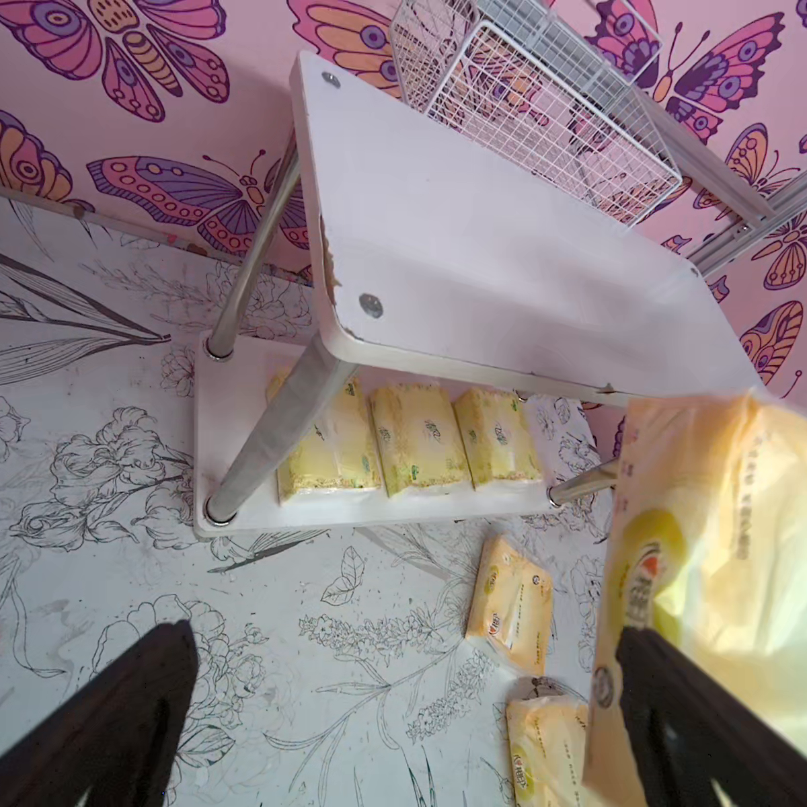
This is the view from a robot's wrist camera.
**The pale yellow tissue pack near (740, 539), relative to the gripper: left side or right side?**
right

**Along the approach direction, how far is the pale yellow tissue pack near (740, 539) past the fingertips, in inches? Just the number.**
1.5

